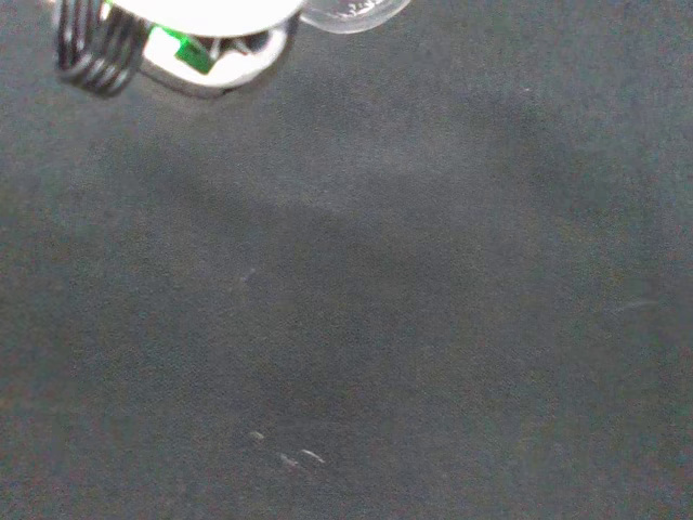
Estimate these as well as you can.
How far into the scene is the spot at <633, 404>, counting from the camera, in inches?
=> The depth is 7.3 in.
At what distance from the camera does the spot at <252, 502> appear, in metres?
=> 0.160 m or so.
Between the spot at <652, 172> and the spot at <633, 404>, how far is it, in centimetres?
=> About 7.5 cm, straight-line.
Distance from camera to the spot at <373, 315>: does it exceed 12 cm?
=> yes
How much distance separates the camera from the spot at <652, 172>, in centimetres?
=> Approximately 21.2 cm.
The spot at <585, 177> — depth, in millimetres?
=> The camera is 208 mm from the spot at <585, 177>.
